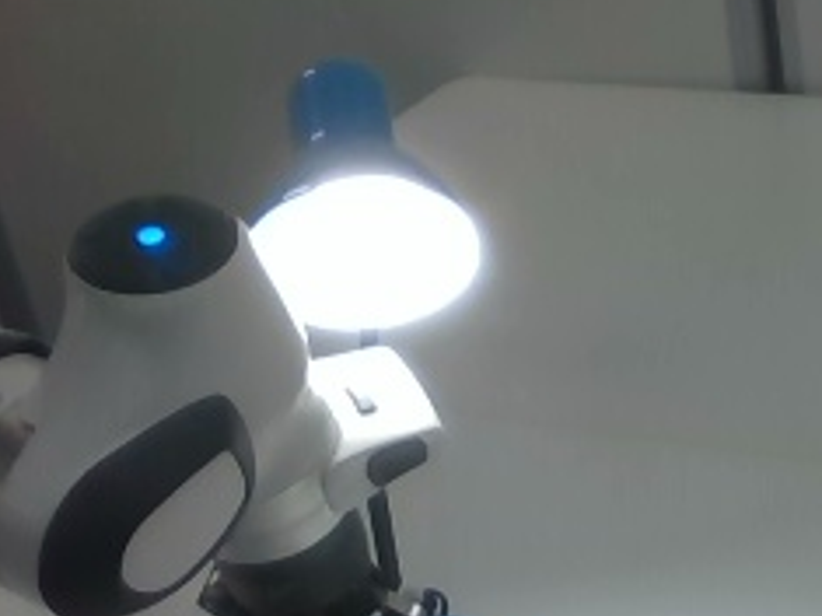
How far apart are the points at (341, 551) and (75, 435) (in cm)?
19.6
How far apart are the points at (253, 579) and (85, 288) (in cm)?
20.0
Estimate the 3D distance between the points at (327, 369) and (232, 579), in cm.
11.3
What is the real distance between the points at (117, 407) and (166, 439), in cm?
2.4
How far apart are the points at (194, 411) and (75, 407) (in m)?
0.049
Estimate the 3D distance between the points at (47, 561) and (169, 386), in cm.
8.7
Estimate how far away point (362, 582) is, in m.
1.066
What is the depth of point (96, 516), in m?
0.860
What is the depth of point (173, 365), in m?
0.878
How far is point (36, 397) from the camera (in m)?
0.873
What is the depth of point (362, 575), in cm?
106.4
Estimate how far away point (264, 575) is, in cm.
102.3
